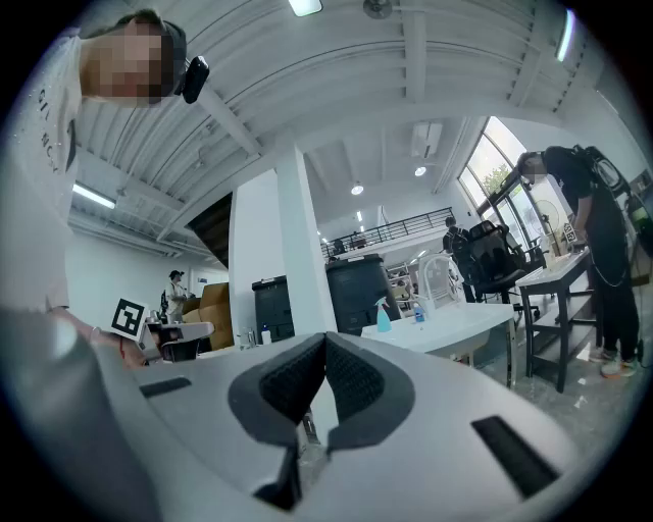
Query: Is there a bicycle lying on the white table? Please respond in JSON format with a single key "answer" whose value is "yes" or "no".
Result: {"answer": "no"}
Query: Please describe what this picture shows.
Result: The picture shows a wide-angle view past a gripper into a bright, white-walled indoor workspace with tables, dark bins, large windows and several people.
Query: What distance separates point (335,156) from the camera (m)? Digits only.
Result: 4.59
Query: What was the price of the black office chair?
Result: The photo does not show its price.
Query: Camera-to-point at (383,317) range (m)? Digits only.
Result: 0.86
